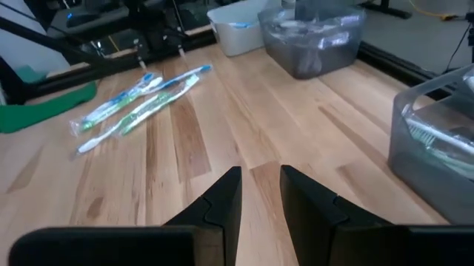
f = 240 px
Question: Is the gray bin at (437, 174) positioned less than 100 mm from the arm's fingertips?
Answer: no

